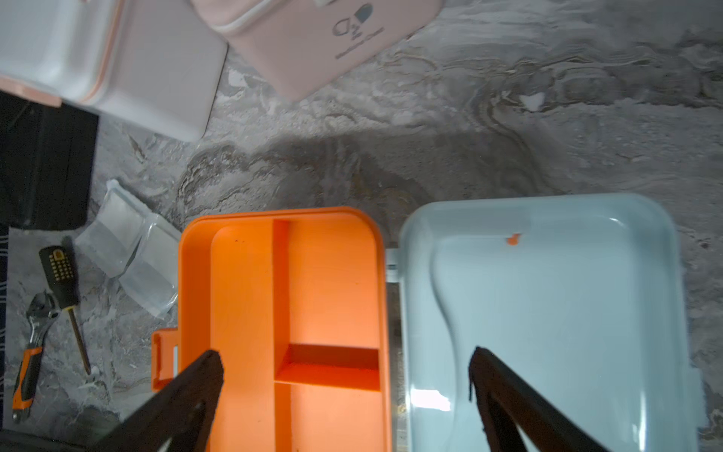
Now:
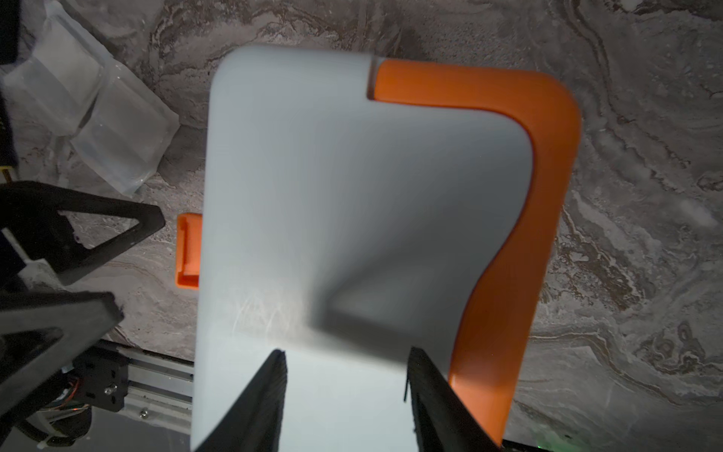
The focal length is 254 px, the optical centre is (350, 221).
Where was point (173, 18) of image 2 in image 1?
[193, 176]
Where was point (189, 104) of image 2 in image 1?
hidden
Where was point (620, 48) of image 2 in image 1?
[536, 138]
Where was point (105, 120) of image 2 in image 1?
[145, 258]
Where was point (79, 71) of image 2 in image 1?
[128, 224]
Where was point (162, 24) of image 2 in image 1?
[185, 181]
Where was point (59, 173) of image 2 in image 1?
[110, 305]
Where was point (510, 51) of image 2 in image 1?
[447, 155]
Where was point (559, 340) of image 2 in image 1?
hidden
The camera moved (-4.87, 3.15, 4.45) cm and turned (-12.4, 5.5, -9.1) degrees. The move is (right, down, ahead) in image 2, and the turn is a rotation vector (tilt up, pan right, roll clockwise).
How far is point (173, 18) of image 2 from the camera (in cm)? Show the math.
Match in image 1: (193, 176)
Lens distortion: small, but non-square pixels can throw off triangulation
Estimated depth ≈ 26.5 cm
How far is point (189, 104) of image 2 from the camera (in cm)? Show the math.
Match in image 1: hidden, so can't triangulate
Estimated depth ≈ 27.3 cm
